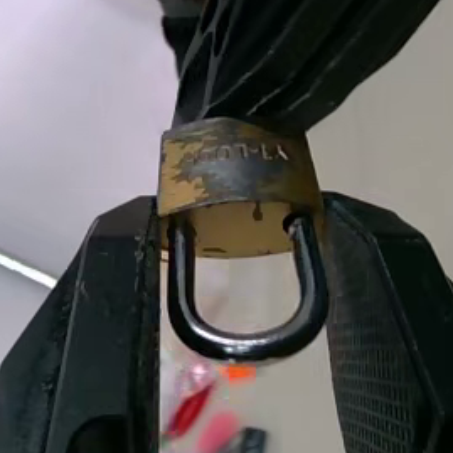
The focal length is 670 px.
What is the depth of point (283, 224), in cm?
9.7
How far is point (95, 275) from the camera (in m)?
0.073
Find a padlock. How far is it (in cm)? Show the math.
Pixel: (239, 194)
Edge pixels: (235, 120), (249, 361)
Size in the image = √((249 − 235)² + (361 − 120)²) = 241 px
Real size ≈ 3.4 cm
Depth = focal length × real size / size in the image = 670 × 3.4 / 241 = 9.5 cm
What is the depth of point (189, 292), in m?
0.092
